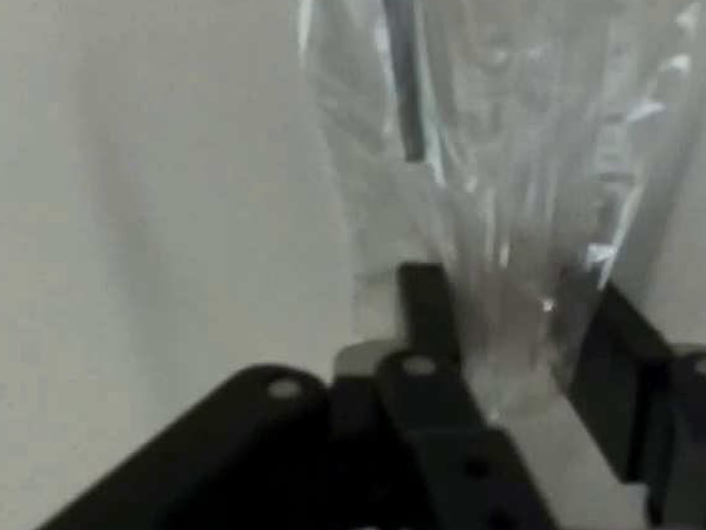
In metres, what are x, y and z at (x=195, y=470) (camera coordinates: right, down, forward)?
(-0.018, 0.023, 0.104)

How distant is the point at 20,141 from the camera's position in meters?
0.159

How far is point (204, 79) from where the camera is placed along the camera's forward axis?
15.5 cm

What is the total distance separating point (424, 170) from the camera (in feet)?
0.518

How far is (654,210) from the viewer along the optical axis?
163 mm

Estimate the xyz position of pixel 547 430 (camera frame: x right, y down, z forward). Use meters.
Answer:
(0.039, 0.033, 0.184)

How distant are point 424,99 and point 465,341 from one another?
44mm

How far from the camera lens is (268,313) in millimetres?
172

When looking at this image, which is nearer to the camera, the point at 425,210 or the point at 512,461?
the point at 512,461

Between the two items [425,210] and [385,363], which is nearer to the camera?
[385,363]

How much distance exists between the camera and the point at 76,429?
18.3 cm

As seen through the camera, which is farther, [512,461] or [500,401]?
[500,401]

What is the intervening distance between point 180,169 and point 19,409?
0.201 feet

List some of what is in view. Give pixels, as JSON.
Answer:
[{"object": "clear plastic pack", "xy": [526, 21]}]

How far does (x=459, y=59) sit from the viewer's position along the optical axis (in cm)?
15.1

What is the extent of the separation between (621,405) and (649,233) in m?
0.042

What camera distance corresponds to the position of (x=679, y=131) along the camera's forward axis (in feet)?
0.517

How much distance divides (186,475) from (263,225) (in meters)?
0.070
